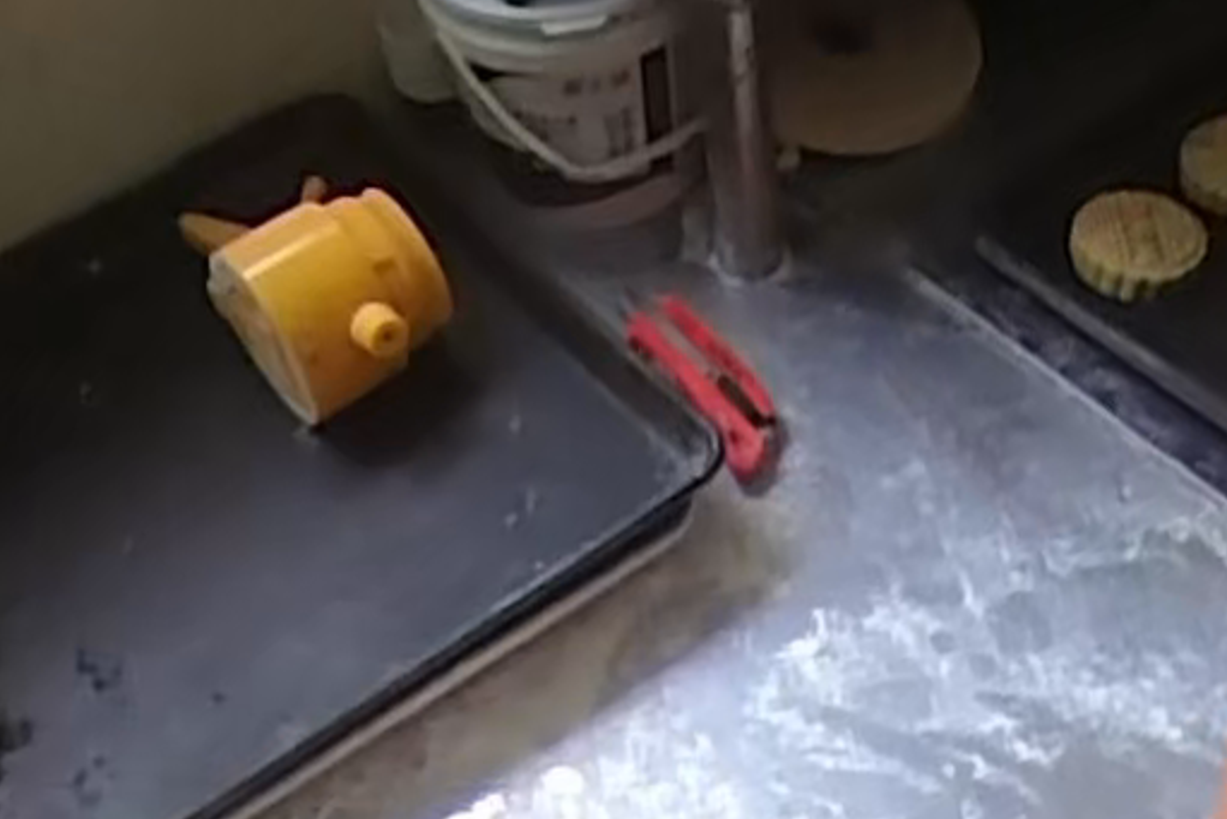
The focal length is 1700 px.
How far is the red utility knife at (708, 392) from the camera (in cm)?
89.3
